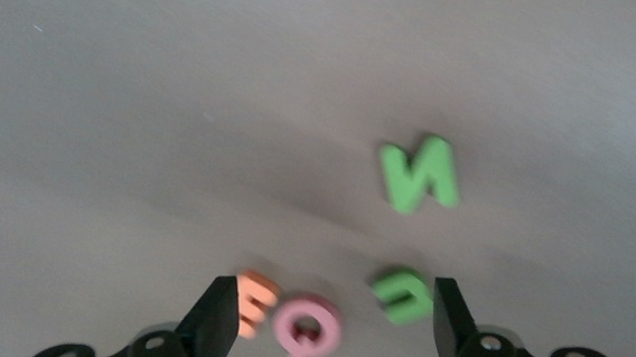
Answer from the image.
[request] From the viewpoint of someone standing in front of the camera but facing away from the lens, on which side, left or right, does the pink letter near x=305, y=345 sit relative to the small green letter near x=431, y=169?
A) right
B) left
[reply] B
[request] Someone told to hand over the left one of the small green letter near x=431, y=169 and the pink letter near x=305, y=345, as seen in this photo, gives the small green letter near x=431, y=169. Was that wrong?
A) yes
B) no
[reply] A
